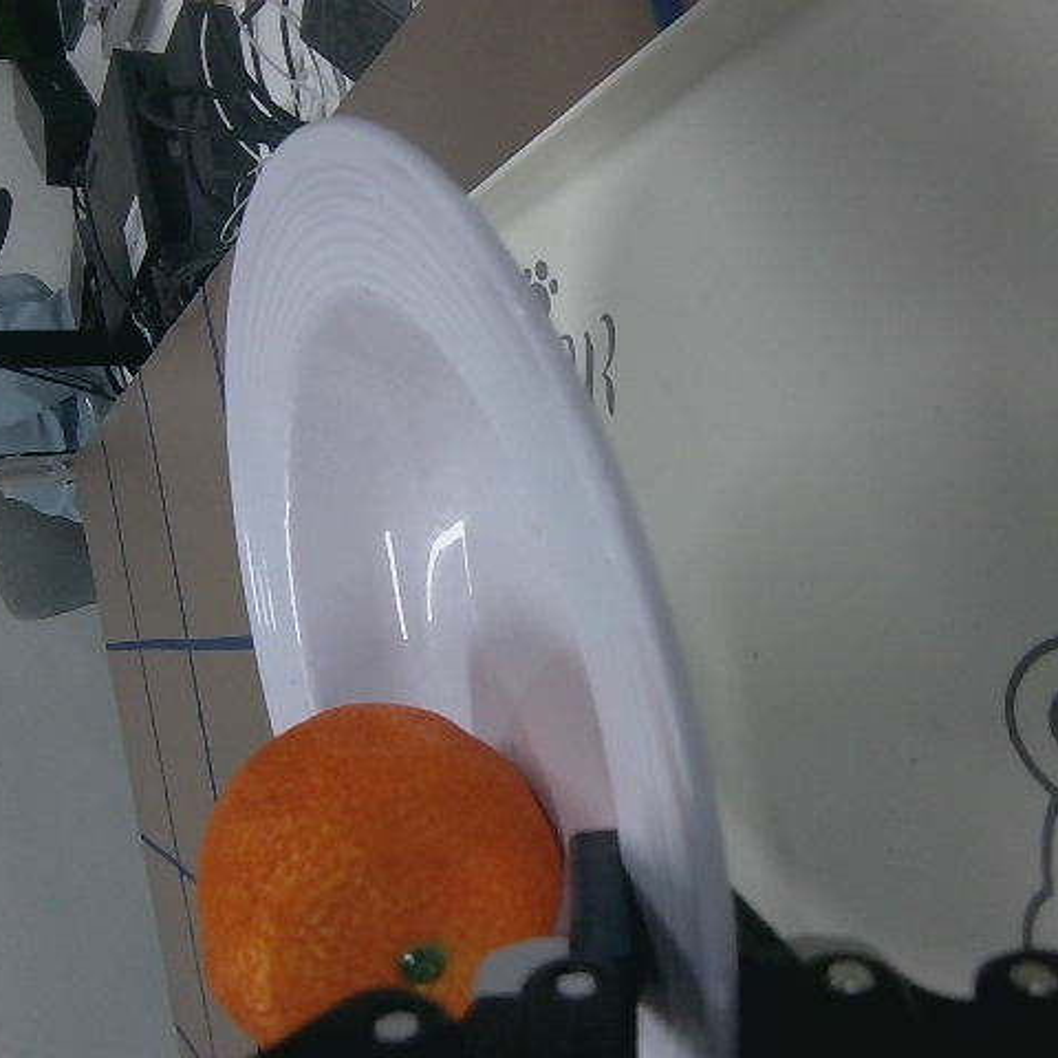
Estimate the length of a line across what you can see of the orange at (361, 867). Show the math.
Physical span ≈ 6.4 cm
Opposite edges: (200, 895), (554, 834)
Apparent span = √((554 - 200)² + (895 - 834)²) = 359 px
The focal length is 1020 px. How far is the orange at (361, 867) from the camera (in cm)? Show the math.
Depth = focal length · physical span / apparent span = 1020 · 6.4 / 359 = 18.2 cm
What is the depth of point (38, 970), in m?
1.33
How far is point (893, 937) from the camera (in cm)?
24.4
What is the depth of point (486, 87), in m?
0.35
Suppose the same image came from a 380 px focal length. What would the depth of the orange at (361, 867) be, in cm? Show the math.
Depth = focal length · physical span / apparent span = 380 · 6.4 / 359 = 6.8 cm
